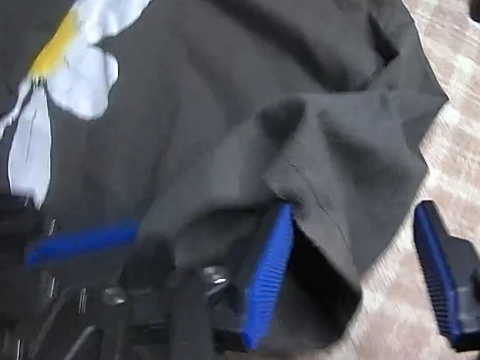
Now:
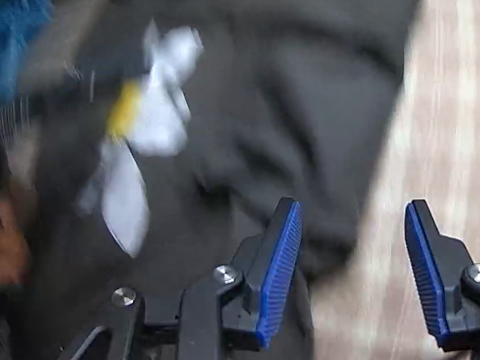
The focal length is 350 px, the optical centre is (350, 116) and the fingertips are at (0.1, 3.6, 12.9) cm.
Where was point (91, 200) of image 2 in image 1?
out of view
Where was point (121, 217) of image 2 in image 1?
[24, 175]
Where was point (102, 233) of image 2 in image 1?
[3, 184]
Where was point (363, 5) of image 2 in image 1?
[353, 14]
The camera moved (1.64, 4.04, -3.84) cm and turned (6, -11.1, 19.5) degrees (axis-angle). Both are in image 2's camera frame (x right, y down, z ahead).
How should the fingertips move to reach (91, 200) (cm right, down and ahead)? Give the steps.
In image 1: out of view, so can't triangulate
Depth ≈ 21.8 cm
Right of the camera ≈ -20.8 cm
Down from the camera ≈ 6.7 cm
Offset = (right, down, depth) - fingertips = (-20.8, 6.7, 21.8) - (0.1, 3.6, 12.9) = (-20.9, 3.1, 8.9) cm
Between the fingers? no
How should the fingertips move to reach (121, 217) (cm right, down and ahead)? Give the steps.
In image 1: (24, 175)
Lens distortion: too large to triangulate
Depth ≈ 21.0 cm
Right of the camera ≈ -16.9 cm
Down from the camera ≈ 7.5 cm
Offset = (right, down, depth) - fingertips = (-16.9, 7.5, 21.0) - (0.1, 3.6, 12.9) = (-17.0, 3.9, 8.1) cm
Between the fingers? no
